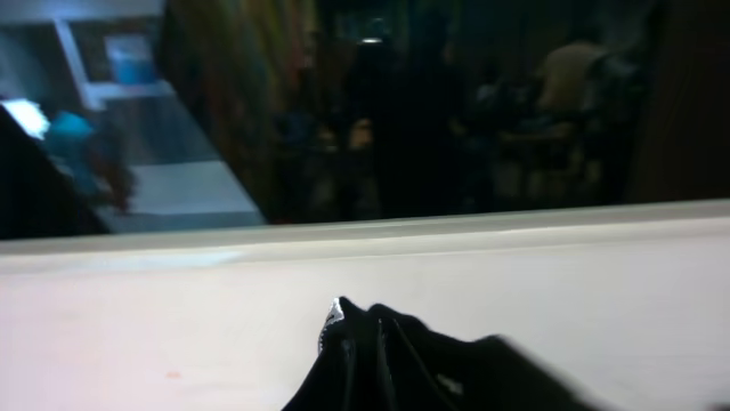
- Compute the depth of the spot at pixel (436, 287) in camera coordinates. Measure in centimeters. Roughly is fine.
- 48 cm
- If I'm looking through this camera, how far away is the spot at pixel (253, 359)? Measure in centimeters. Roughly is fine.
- 53 cm
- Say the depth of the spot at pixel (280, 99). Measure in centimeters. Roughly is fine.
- 42 cm
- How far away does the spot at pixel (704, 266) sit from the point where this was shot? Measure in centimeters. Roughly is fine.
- 47 cm
